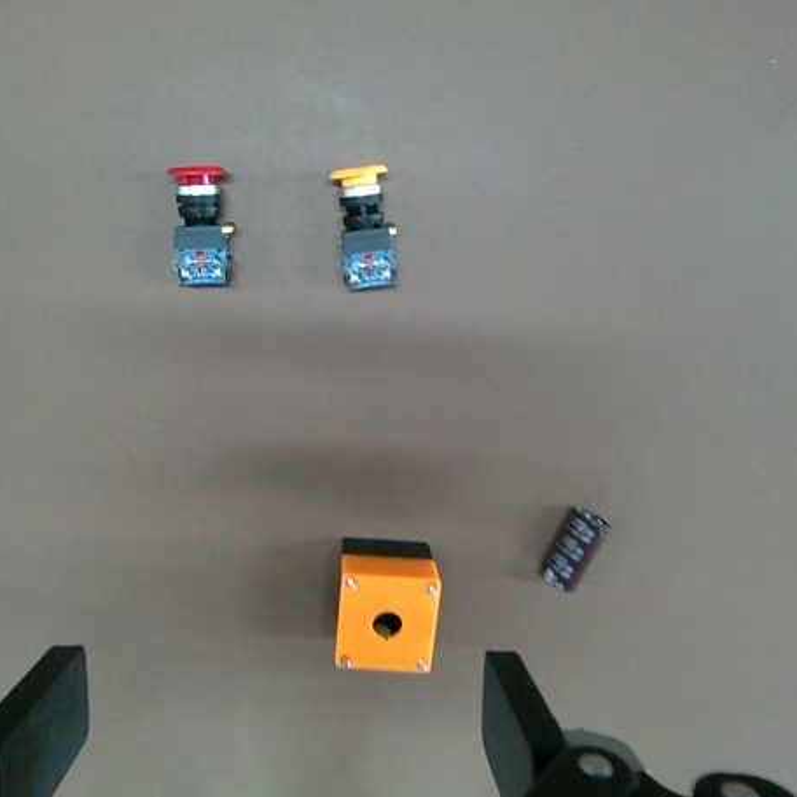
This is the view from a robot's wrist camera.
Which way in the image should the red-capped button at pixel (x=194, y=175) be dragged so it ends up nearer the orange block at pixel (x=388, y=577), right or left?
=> Right.
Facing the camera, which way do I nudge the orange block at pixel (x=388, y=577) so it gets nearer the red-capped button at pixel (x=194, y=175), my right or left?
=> Right.
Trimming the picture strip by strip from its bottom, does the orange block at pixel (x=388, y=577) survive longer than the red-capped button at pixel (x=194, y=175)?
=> No.
